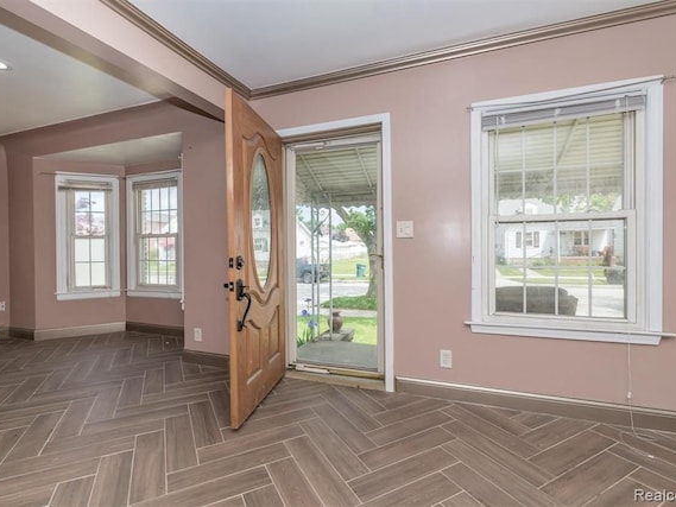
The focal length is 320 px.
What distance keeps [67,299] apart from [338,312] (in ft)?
11.5

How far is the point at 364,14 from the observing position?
1.96m

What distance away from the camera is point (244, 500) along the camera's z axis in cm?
144

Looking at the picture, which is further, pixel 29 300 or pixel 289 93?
pixel 29 300

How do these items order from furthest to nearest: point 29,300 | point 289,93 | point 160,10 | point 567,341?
point 29,300, point 289,93, point 567,341, point 160,10

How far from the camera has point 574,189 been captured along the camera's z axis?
2.20 m

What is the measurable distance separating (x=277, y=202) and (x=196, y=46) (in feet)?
4.00

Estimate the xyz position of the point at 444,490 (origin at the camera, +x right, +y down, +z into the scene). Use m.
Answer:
(0.50, 1.12, 1.52)

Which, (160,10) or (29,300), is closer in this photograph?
(160,10)

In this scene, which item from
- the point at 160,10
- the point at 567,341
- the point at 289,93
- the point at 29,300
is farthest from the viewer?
the point at 29,300

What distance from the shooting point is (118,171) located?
4276 millimetres

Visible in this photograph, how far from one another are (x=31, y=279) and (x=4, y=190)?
1.25 metres

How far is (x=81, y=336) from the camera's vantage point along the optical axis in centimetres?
405

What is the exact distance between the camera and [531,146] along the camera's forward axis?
7.50ft

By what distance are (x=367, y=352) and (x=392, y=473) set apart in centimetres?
182

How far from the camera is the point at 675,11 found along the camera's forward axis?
1937 millimetres

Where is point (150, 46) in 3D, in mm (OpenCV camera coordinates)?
(-1187, -1303, 1985)

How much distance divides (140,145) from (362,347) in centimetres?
335

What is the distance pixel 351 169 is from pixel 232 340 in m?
2.14

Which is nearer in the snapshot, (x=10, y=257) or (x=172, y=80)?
(x=172, y=80)

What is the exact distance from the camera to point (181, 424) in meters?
2.04

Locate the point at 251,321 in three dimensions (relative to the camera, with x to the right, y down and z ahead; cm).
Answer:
(-59, 46, 216)

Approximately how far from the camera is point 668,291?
6.53 ft
